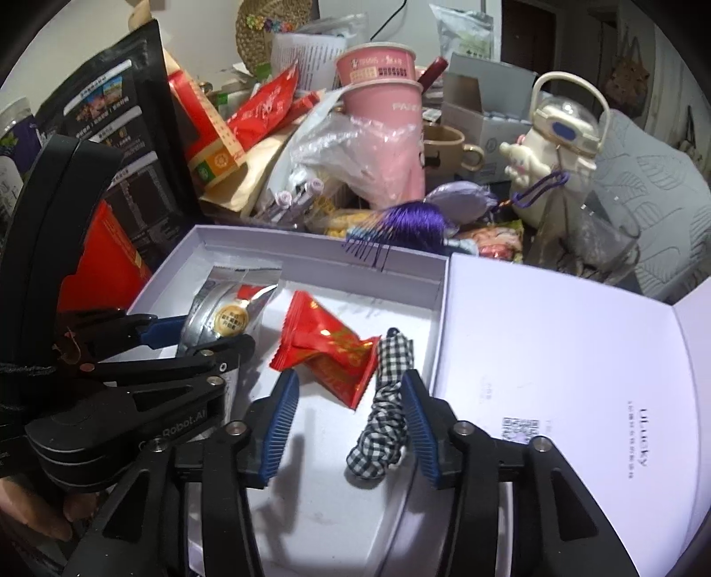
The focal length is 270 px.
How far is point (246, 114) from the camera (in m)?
0.277
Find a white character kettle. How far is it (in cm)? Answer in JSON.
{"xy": [537, 153], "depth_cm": 20.4}
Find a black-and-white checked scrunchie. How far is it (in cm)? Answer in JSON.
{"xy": [378, 447], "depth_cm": 13.1}
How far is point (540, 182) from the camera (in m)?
0.162
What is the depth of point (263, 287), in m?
0.171
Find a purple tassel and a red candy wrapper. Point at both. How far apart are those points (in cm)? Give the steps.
Purple tassel: at (416, 225), depth: about 17.6 cm
Red candy wrapper: at (314, 339), depth: about 16.5 cm
Offset in the image plane: about 10.0 cm
Depth offset = 17.6 - 16.5 = 1.1 cm
Total distance = sqrt(offset in the image plane^2 + depth offset^2) = sqrt(10.0^2 + 1.1^2) = 10.1 cm
